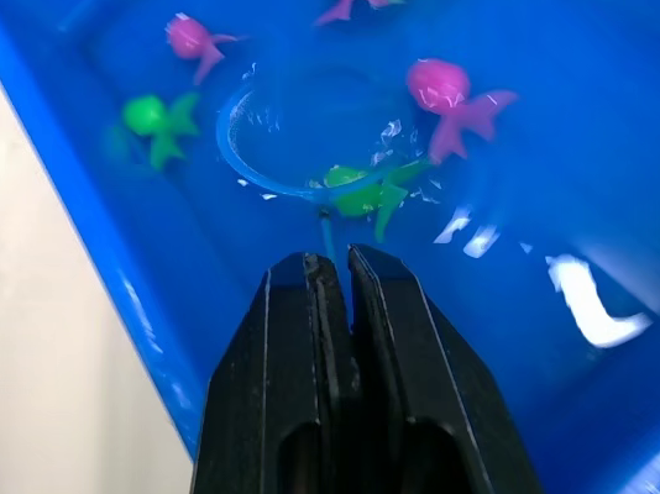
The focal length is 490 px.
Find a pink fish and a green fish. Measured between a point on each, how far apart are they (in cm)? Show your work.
Pink fish: pixel (439, 87), depth ≈ 15.0 cm
Green fish: pixel (148, 117), depth ≈ 18.1 cm
Difference in the image plane ≈ 10.0 cm
Depth difference = 18.1 - 15.0 = 3.1 cm
Straight-line distance = √(difference in the image plane² + depth difference²) = √(10.0² + 3.1²) = 10.5 cm
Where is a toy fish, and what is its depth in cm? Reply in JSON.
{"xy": [189, 37], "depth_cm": 18.9}
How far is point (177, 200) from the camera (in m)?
0.17
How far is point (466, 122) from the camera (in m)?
0.15
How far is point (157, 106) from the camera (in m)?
0.18
